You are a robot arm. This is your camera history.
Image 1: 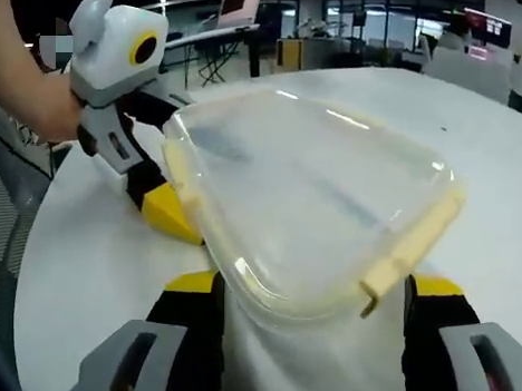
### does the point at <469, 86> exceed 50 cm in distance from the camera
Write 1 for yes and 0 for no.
1

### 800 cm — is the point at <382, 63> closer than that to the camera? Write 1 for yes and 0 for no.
1

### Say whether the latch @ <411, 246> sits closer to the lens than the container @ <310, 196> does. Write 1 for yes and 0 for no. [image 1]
1

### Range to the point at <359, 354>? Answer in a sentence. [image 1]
The camera is 9.1 cm from the point at <359, 354>.

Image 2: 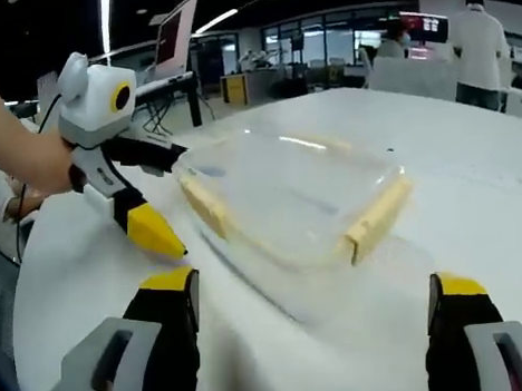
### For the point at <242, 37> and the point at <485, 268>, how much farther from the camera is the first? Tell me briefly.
Just about 506.3 cm.

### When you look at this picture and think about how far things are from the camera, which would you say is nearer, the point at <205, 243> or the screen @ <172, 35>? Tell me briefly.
the point at <205, 243>

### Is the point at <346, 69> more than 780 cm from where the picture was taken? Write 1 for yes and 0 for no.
0

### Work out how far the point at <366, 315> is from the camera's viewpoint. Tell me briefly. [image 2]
12.5 cm from the camera.

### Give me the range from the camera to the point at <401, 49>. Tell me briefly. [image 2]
About 166.7 cm from the camera.

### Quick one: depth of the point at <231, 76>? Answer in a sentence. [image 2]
It's roughly 463.9 cm from the lens.

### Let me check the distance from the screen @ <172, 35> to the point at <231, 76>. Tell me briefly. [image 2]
Best guess: 454.9 cm.

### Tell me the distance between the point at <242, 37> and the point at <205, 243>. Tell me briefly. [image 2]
Best guess: 647.1 cm.

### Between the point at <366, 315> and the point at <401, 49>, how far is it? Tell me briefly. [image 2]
roughly 248.2 cm

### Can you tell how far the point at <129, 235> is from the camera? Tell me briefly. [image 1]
Around 17.4 cm.

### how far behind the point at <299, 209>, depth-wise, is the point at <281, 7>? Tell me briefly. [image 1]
by 441.5 cm

